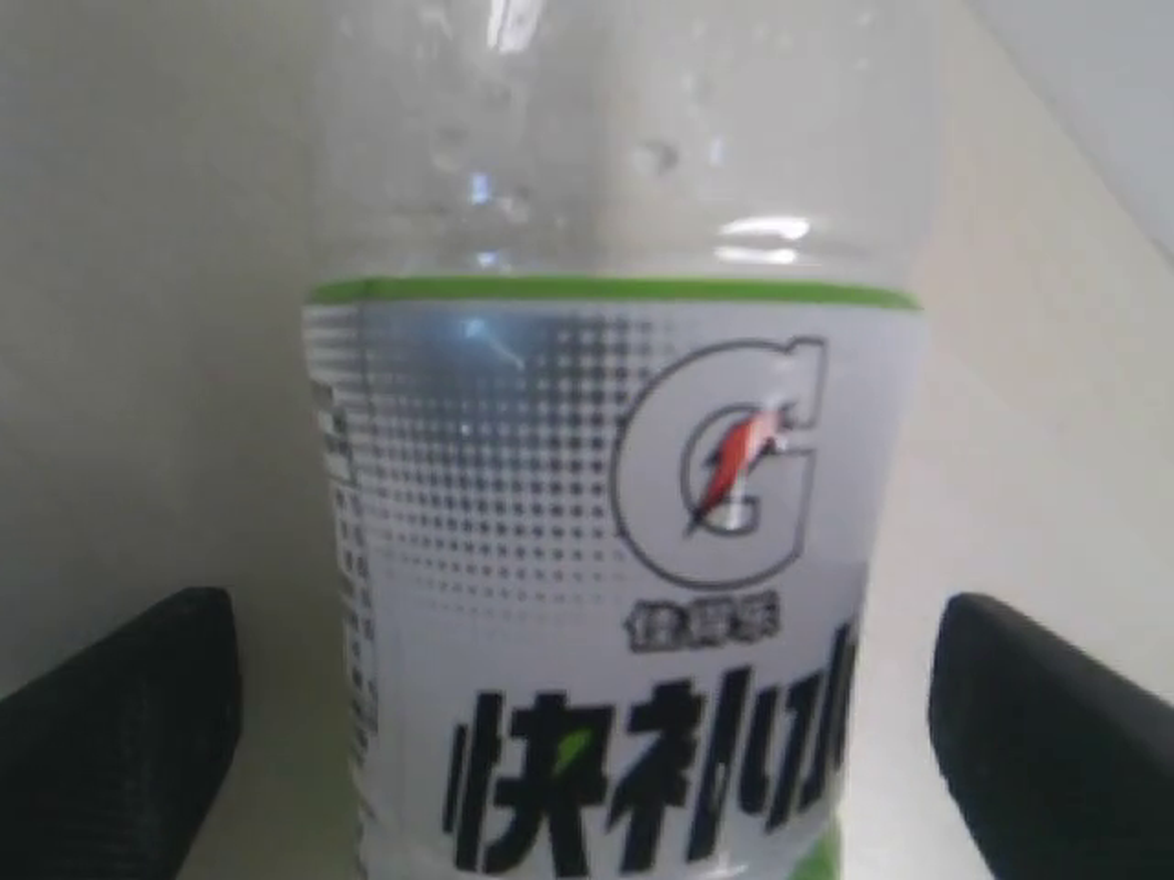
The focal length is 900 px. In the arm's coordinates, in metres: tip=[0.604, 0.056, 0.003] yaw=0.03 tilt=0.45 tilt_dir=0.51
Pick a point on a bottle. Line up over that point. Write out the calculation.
Bottle: pixel (587, 552)
Spot straight below the gripper: (596, 657)
Gap right in the picture ≈ -0.017 m
Gap up in the picture ≈ 0.027 m
Picture right, in the arm's axes = (cos(yaw), sin(yaw)) = (cos(0.03), sin(0.03)) = (1.000, 0.030)
Picture up, in the arm's axes = (-sin(yaw), cos(yaw)) = (-0.030, 1.000)
Move = gap right × picture right + gap up × picture up = -0.017 × (1.000, 0.030) + 0.027 × (-0.030, 1.000) = (-0.018, 0.026) m
Target = tip + move = (0.604, 0.056) + (-0.018, 0.026) = (0.586, 0.082) m
Distance to move = √((-0.018)² + 0.026²) = 0.032 m
Lined up to begin with (within 0.02 m)? 0.032 ≥ 0.02, so no
